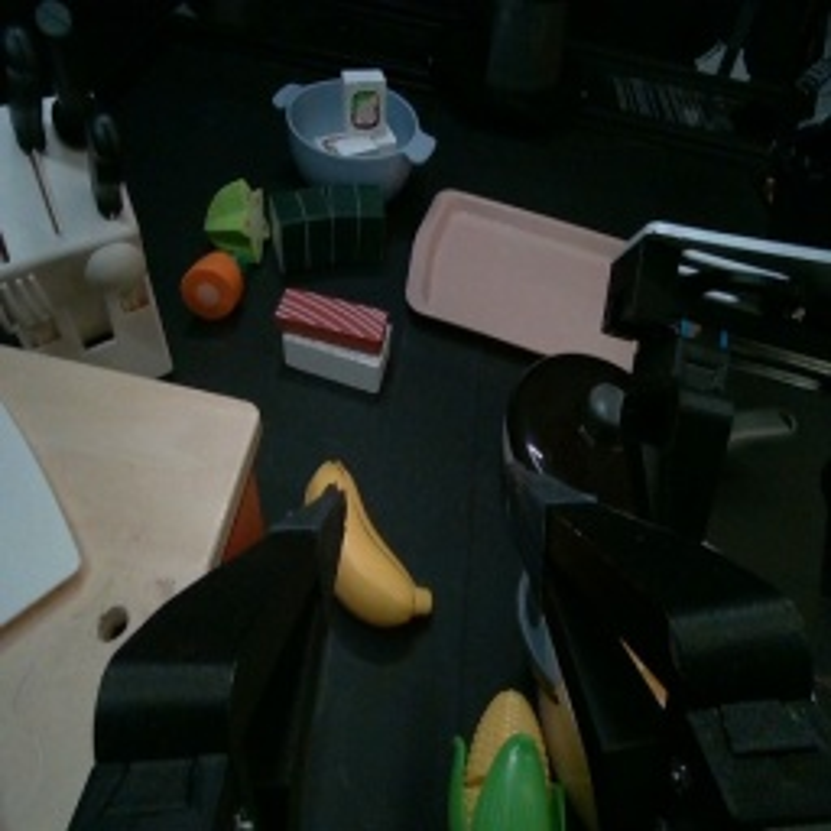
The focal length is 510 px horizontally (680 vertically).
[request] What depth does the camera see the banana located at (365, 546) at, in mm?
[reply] It's roughly 274 millimeters from the lens.
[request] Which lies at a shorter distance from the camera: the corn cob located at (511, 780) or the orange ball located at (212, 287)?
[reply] I'd say the corn cob.
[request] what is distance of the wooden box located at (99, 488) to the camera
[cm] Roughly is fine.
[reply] Maybe 18 centimeters.
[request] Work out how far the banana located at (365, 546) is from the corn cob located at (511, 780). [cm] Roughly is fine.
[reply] About 12 centimeters.
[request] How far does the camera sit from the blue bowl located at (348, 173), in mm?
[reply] That's 456 millimeters.
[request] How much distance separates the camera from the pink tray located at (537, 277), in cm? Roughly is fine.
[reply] Roughly 47 centimeters from the viewpoint.
